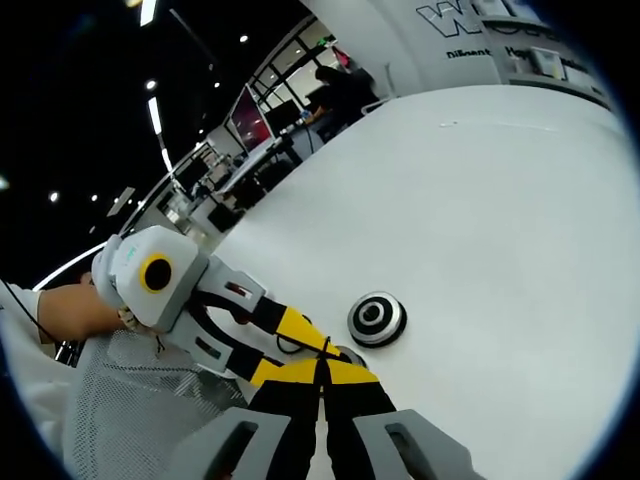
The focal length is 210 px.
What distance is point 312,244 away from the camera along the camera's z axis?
0.29 m

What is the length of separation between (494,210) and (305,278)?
224 millimetres

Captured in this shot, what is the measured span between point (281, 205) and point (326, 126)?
174.8 centimetres

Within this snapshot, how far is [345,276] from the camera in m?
0.21

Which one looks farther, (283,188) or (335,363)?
(283,188)

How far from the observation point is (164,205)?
4150 mm

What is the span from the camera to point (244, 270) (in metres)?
0.35

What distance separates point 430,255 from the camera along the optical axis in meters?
0.17

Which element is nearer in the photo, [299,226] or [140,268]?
[140,268]

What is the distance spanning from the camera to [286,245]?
1.071ft

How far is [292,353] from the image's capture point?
0.18 m

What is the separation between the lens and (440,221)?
7.48 inches

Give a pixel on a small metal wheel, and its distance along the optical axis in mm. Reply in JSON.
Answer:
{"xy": [350, 356], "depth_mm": 132}

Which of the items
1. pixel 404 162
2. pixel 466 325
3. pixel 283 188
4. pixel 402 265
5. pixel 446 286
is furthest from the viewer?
pixel 283 188

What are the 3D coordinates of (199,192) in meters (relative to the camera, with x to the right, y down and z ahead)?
(-2.176, -1.127, 3.180)

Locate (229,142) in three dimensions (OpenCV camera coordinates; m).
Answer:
(-2.425, -2.970, 4.576)

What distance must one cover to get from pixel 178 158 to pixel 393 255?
5929 millimetres

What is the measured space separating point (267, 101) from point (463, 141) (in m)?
4.70
